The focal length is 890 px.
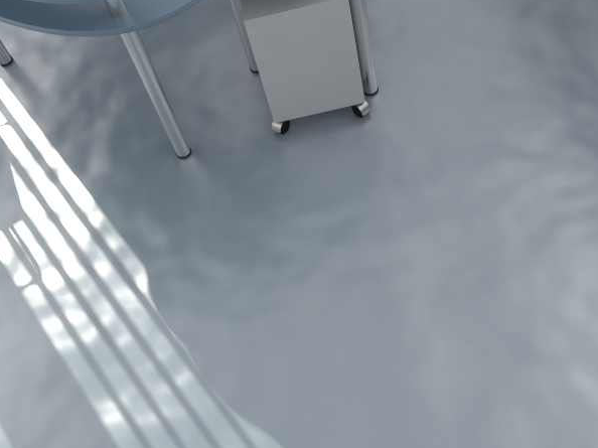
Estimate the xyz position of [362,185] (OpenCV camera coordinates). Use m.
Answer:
(0.23, -0.14, 3.26)

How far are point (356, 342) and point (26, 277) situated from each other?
4.18ft

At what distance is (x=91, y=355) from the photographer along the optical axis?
121 inches

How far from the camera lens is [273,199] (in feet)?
10.8

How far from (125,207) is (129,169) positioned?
0.18 metres

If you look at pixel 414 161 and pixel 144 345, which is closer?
pixel 144 345

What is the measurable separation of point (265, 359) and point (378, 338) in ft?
1.24

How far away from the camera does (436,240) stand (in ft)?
10.1

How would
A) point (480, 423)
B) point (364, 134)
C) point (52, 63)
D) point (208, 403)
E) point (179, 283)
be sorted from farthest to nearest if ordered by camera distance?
point (52, 63), point (364, 134), point (179, 283), point (208, 403), point (480, 423)

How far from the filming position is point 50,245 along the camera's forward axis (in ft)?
11.0

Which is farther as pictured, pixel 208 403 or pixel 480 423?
pixel 208 403

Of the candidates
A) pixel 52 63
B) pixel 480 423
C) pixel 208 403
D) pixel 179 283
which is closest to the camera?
pixel 480 423

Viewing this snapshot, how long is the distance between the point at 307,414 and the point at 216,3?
193 centimetres

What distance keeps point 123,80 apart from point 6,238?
33.0 inches

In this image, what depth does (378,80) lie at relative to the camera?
3514 millimetres

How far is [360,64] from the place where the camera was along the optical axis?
132 inches

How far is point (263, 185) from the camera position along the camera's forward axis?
3336mm

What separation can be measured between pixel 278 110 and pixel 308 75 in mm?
203

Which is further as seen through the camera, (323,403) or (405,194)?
(405,194)

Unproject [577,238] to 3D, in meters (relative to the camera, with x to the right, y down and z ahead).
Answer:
(0.93, 0.05, 3.00)

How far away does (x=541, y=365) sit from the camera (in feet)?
9.14

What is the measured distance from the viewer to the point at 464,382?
110 inches

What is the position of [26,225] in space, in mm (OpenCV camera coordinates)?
(-1054, 4, 3427)
